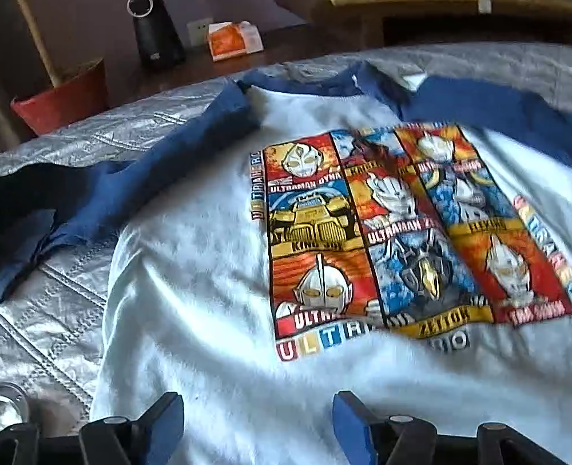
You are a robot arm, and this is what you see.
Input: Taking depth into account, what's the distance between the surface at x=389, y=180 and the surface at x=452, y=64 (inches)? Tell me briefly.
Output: About 11.3 in, straight-line.
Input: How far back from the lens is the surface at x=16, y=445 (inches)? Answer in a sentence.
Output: It's about 2.6 in away.
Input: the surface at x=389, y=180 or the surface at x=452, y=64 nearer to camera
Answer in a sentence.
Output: The surface at x=389, y=180 is nearer.
